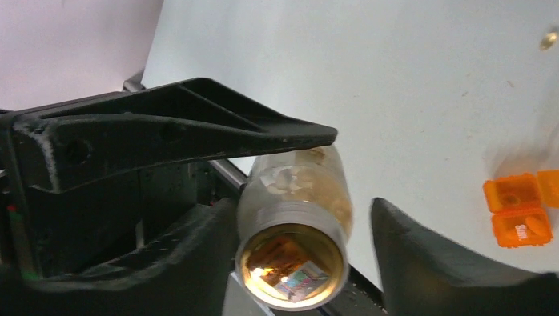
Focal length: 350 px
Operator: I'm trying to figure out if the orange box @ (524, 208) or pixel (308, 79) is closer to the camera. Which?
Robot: the orange box @ (524, 208)
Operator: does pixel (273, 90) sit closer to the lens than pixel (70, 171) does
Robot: no
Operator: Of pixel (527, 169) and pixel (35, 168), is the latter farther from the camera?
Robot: no
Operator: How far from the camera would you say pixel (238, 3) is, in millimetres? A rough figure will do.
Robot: 496 mm
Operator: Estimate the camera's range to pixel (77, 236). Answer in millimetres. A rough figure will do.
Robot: 131 mm
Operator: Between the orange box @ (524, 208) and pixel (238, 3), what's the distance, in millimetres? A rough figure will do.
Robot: 432 mm
